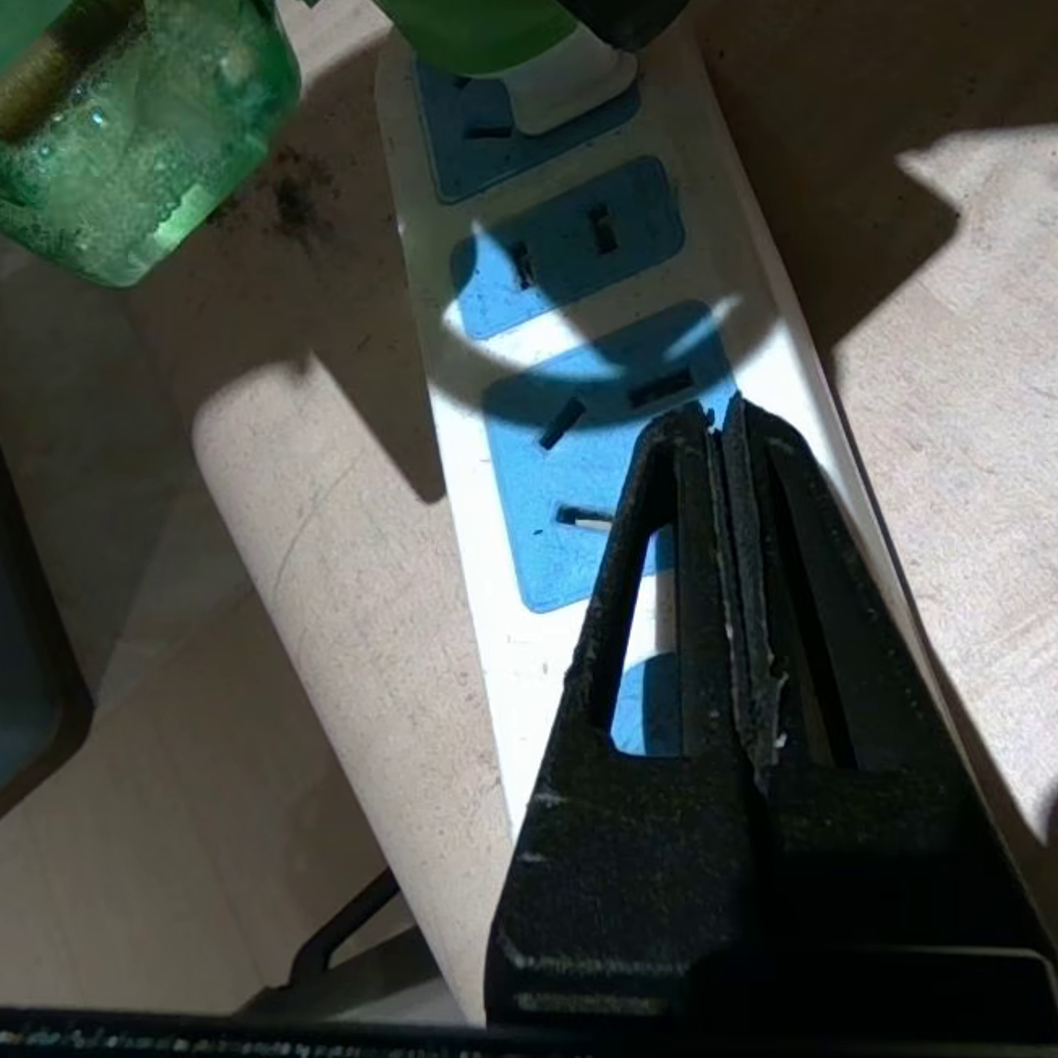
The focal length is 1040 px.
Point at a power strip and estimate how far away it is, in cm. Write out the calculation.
Location: (601, 294)
Edge pixels: (439, 441), (822, 368)
Apparent size = sqrt((822 - 439)^2 + (441 - 368)^2) = 390 px
True size: about 6.1 cm
Depth = focal length * true size / apparent size = 1040 * 6.1 / 390 = 16.3 cm
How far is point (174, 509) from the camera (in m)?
1.223
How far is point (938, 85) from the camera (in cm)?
16.0
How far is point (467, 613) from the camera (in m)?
0.176
